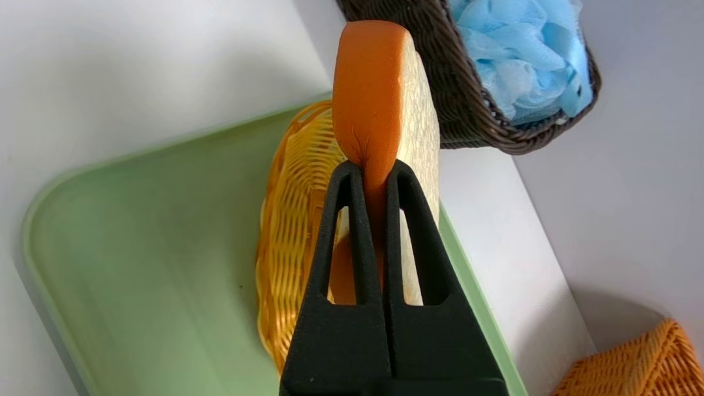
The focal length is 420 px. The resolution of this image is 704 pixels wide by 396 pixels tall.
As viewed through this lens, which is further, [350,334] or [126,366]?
[126,366]

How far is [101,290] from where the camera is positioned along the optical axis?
195 mm

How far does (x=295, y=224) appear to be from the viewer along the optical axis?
0.666 ft

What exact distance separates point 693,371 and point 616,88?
279 millimetres

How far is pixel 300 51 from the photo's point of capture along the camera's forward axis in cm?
31.4

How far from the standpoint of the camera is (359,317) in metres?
0.075

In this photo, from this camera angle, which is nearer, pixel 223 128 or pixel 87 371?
pixel 87 371

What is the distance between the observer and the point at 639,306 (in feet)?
1.451

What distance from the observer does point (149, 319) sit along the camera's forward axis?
205 millimetres

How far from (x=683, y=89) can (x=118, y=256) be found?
0.431m

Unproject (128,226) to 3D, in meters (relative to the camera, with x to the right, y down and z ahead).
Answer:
(-0.114, 0.015, 0.209)

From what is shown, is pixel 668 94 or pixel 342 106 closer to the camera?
pixel 342 106

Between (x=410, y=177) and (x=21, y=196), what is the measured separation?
7.20 inches

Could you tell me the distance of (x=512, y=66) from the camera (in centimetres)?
28.3

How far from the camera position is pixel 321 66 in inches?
12.74

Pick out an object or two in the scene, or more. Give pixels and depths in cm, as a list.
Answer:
- green tray [125,246]: 20.6 cm
- bread slice [390,93]: 11.7 cm

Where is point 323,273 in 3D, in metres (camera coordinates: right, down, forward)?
(-0.006, 0.015, 0.084)

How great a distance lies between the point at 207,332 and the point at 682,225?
0.412 metres
